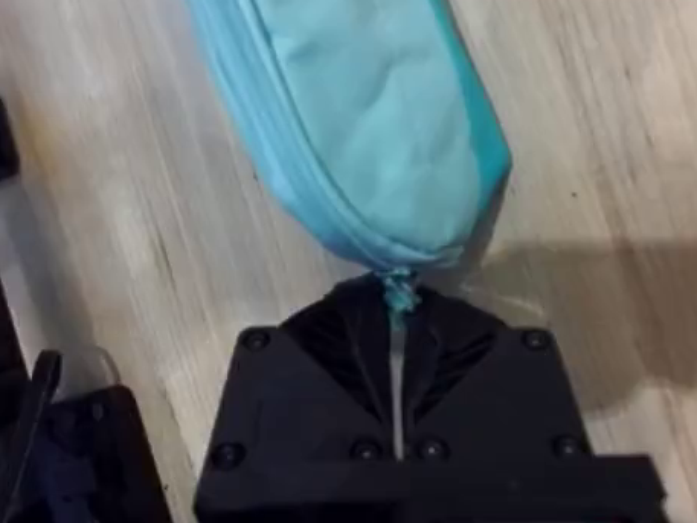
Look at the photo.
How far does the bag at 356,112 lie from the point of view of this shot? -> 17.5 cm
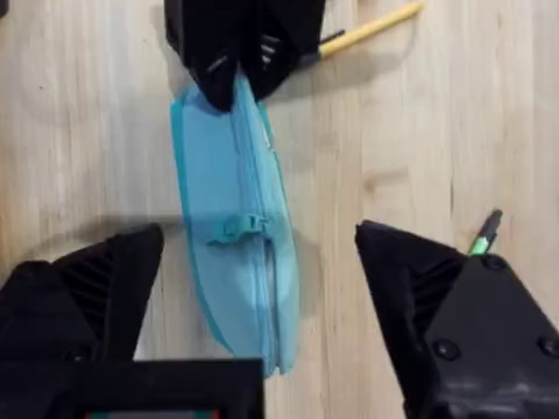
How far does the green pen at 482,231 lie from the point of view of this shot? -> 41.9 cm
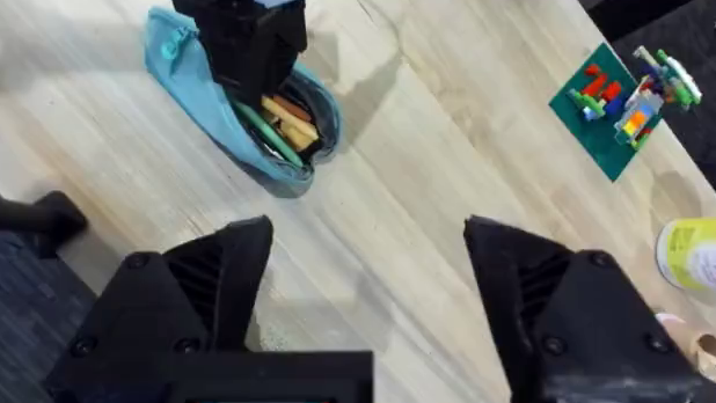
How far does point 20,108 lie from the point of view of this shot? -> 43.2 cm
